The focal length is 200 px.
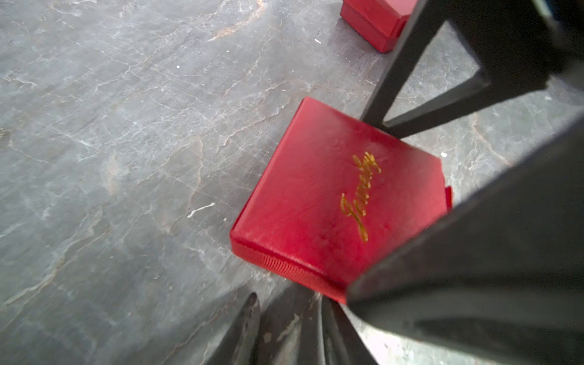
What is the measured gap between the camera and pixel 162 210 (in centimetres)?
11.4

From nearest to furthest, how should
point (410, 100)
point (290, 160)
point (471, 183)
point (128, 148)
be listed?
point (290, 160)
point (128, 148)
point (471, 183)
point (410, 100)

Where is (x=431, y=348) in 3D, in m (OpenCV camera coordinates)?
(0.071, 0.077, 0.103)

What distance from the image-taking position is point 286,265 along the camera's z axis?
71mm

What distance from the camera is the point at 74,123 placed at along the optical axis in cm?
12.9

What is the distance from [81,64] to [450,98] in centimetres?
24.7

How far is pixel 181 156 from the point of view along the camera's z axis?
13.1cm

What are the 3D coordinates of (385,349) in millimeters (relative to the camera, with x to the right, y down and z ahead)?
(47, 75, 99)

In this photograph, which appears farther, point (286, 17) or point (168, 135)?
point (286, 17)

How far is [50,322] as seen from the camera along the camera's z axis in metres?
0.085

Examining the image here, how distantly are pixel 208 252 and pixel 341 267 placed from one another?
0.232 feet

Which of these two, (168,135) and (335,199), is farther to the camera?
(168,135)

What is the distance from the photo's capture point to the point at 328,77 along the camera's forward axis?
193 mm

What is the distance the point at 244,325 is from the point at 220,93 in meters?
0.150

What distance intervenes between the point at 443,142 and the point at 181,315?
220 millimetres

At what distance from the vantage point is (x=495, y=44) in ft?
0.274

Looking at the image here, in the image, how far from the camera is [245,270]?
0.106m

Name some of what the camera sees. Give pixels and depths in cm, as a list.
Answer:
- red box [315,205]: 8.1 cm
